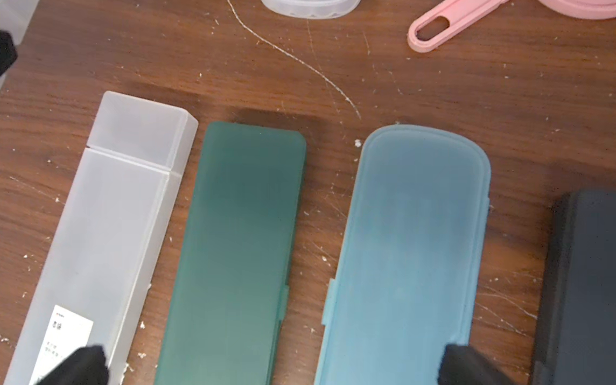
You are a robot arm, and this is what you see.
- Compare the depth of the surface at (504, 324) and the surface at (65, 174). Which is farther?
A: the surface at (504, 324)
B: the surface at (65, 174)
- B
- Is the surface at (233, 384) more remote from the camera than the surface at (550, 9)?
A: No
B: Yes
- A
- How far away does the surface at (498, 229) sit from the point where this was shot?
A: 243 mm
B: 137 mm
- A
